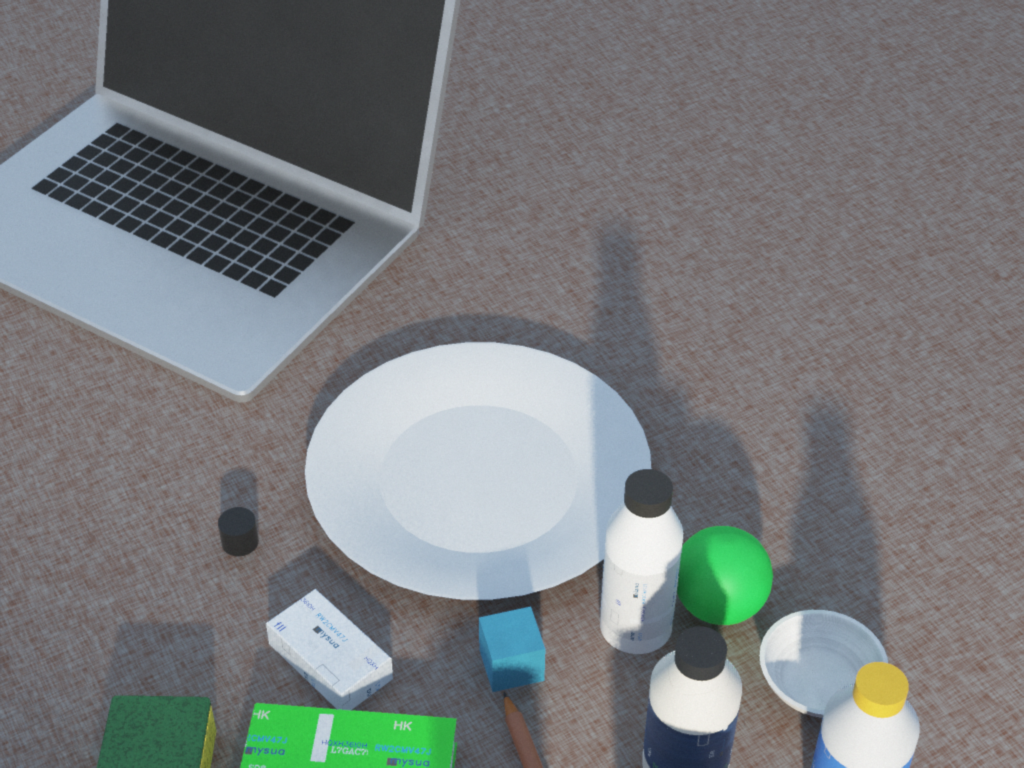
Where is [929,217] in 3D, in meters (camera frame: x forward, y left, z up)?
(1.475, -0.360, 0.144)

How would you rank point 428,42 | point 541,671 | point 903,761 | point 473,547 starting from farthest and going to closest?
point 428,42 > point 473,547 > point 541,671 > point 903,761

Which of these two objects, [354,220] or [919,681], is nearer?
[919,681]

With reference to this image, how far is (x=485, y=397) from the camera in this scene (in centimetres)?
131.1

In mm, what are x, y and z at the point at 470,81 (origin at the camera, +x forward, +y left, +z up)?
(1613, 39, 285)

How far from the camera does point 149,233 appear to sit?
143.5cm

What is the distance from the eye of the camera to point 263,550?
3.974ft

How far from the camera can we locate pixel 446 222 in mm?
1467

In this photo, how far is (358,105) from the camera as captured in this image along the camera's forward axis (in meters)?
1.432

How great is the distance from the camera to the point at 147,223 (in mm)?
1445

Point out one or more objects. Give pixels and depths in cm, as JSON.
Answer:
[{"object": "box", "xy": [329, 651], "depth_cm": 112.0}, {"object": "bottle", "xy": [869, 722], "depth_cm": 98.3}]

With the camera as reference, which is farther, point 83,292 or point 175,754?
point 83,292

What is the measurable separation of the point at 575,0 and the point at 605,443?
0.615 m

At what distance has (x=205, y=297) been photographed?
1.380 m

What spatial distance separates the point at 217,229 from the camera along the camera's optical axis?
1440mm

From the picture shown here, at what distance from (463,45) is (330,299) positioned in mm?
391

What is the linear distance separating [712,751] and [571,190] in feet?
2.005

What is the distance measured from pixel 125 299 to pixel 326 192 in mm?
205
